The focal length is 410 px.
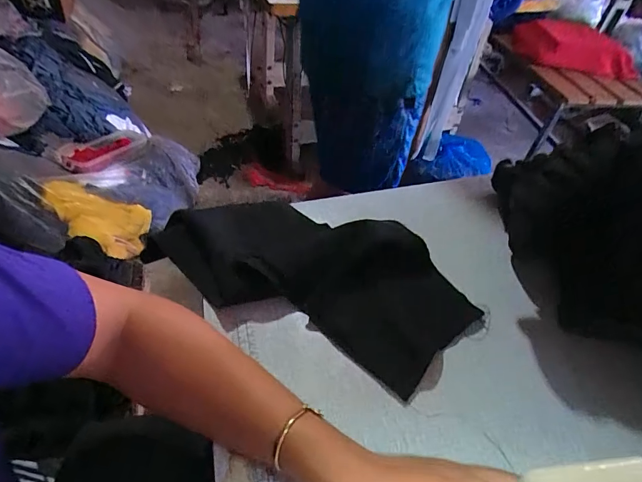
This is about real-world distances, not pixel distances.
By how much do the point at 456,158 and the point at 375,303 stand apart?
1344 mm

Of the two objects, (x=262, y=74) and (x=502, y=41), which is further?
(x=262, y=74)

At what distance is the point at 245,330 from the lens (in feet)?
1.364

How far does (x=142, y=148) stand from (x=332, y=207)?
3.592 feet

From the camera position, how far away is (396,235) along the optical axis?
1.526 feet

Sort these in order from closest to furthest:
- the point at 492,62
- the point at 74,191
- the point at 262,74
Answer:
1. the point at 74,191
2. the point at 262,74
3. the point at 492,62

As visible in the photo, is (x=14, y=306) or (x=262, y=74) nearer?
(x=14, y=306)

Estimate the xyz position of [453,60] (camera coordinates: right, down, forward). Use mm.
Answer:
(437, -594, 1337)

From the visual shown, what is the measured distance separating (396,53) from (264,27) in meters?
1.128

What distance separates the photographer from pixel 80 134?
145.1 centimetres

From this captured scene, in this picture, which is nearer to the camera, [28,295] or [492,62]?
[28,295]

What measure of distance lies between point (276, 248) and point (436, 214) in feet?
0.875

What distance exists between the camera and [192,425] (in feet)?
1.065

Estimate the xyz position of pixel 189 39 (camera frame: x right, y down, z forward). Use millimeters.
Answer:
(-761, -1161, 2343)

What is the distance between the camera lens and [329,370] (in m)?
0.389

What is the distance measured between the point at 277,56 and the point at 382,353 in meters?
1.721

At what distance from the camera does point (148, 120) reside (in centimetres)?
215.0

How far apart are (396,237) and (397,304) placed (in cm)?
8.3

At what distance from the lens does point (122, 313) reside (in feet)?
1.078

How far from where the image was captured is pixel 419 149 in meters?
1.523

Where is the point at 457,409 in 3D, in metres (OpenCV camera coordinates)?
(0.124, 0.152, 0.367)

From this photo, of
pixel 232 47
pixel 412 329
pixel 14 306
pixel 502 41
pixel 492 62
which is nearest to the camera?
pixel 14 306

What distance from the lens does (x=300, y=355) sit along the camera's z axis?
397 millimetres
